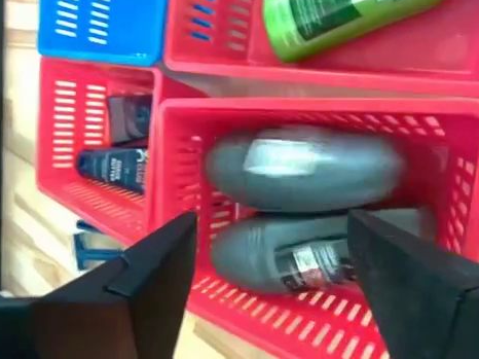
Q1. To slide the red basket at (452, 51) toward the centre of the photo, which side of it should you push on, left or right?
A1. right

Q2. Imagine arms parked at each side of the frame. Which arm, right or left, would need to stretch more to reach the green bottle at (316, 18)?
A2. left

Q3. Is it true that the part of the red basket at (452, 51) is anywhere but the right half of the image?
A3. no

